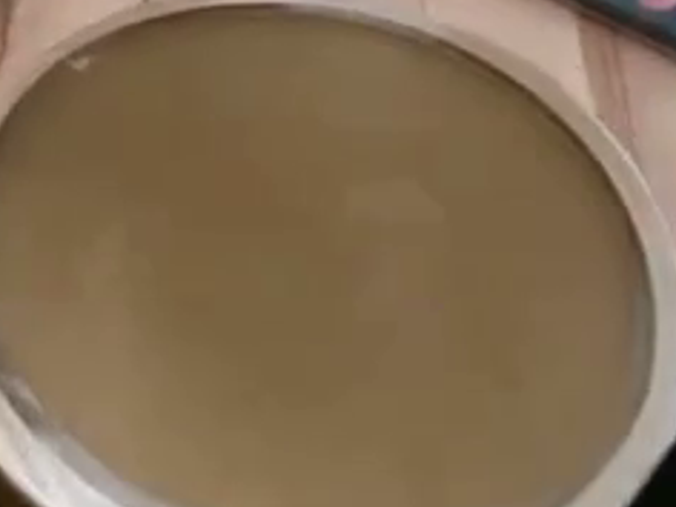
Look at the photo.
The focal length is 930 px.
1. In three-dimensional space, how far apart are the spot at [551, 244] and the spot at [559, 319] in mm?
Going straight from the spot at [551, 244] to the spot at [559, 319] covers 7 mm.
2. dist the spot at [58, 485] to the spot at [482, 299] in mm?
The Euclidean distance from the spot at [58, 485] to the spot at [482, 299] measures 38 mm.
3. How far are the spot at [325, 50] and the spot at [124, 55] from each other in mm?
The distance from the spot at [325, 50] to the spot at [124, 55] is 19 mm.
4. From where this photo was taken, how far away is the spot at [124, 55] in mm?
The distance from the camera to the spot at [124, 55] is 83 mm.
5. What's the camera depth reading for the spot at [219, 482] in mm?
The spot at [219, 482] sits 65 mm from the camera.
